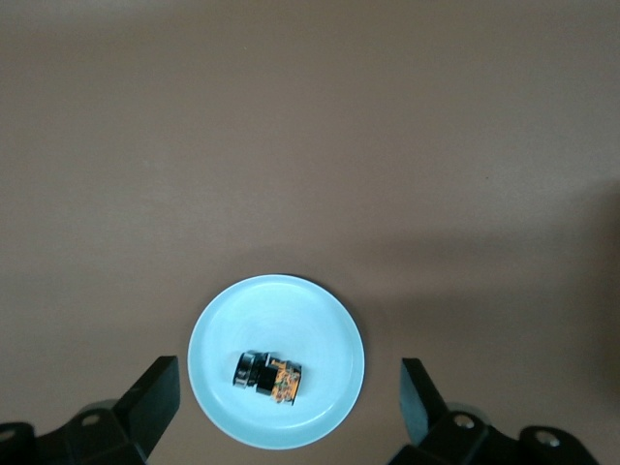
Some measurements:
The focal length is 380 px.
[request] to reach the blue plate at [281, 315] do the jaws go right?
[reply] No.
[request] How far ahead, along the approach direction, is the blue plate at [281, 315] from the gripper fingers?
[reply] 23.9 centimeters.
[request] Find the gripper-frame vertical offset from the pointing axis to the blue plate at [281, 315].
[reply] Down by 4.4 centimeters.
